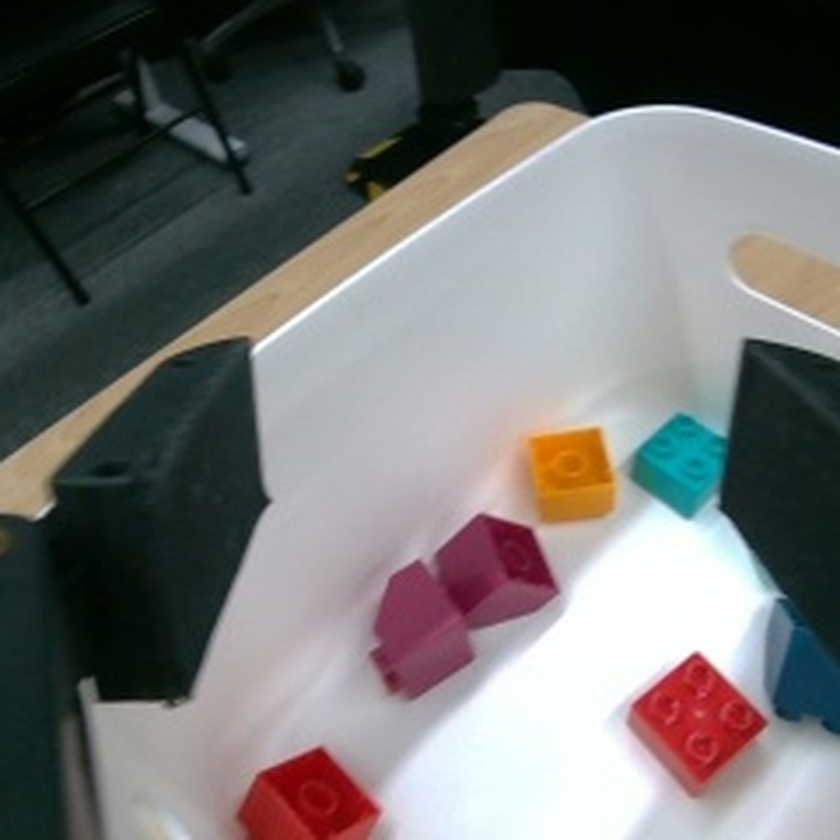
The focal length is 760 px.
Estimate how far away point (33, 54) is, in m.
1.30
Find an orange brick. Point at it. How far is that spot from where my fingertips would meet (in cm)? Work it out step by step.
Where the fingertips would meet: at (480, 387), depth ≈ 10.8 cm
Orange brick: at (572, 474), depth ≈ 31.1 cm
Ahead = object depth - fingertip depth = 31.1 - 10.8 = 20.3 cm
Right of the fingertips ≈ 4.6 cm
Down from the fingertips ≈ 2.6 cm
Total distance = √(ahead² + right² + down²) = √(20.3² + 4.6² + 2.6²) = 21.0 cm
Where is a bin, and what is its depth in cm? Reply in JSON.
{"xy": [547, 264], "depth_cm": 27.3}
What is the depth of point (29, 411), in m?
1.36
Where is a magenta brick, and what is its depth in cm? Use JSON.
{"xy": [467, 593], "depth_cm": 28.5}
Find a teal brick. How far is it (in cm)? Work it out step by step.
Pixel: (680, 460)
Opposite edges: (659, 496), (705, 426)
Apparent span = √((705 - 659)² + (496 - 426)²) = 84 px
Physical span ≈ 3.5 cm
Depth = focal length · physical span / apparent span = 760 · 3.5 / 84 = 31.7 cm
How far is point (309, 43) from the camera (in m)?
2.15
